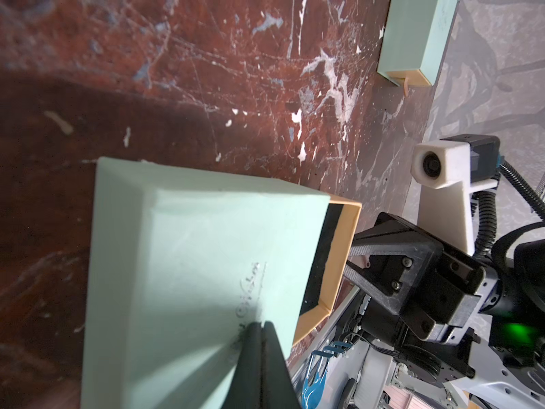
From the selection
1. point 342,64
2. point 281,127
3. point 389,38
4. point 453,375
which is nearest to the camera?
point 281,127

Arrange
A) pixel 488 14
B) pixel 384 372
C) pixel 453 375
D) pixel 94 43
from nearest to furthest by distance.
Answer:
pixel 94 43 < pixel 453 375 < pixel 488 14 < pixel 384 372

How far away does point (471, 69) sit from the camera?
51.2 cm

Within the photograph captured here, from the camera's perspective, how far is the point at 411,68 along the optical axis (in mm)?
203

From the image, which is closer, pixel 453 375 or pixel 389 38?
pixel 389 38

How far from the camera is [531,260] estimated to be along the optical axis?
19.5 cm

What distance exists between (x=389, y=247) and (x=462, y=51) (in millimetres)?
567

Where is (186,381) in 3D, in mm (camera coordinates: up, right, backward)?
(-52, -27, -71)

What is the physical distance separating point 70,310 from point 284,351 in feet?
0.329

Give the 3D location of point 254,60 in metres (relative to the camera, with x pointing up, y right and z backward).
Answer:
(0.061, -0.008, -0.103)

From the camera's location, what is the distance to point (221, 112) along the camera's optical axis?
0.097m

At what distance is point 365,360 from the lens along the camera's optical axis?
0.767 metres

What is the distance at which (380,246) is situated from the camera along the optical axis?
189 millimetres

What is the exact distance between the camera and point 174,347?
63 mm

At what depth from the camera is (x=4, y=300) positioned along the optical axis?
2.26 inches

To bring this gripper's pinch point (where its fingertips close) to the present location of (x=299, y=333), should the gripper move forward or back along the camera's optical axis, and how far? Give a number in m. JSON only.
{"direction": "forward", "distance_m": 0.057}

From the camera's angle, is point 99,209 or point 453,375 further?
point 453,375

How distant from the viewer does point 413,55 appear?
0.656 feet

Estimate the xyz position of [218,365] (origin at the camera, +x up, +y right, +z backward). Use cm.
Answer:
(-5.4, -1.9, -8.1)

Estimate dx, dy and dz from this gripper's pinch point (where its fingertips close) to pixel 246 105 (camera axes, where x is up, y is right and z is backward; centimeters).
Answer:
(9.3, -0.7, -1.1)

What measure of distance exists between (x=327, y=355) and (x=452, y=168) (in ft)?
0.809

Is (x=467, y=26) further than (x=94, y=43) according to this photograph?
Yes

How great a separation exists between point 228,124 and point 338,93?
0.110 m

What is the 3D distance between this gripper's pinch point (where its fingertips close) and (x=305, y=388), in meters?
0.247

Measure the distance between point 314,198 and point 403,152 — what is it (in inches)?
14.95

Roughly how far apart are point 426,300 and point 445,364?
209mm

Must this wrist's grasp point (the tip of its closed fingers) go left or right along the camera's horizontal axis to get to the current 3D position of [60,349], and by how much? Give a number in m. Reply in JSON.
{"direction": "left", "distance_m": 0.064}
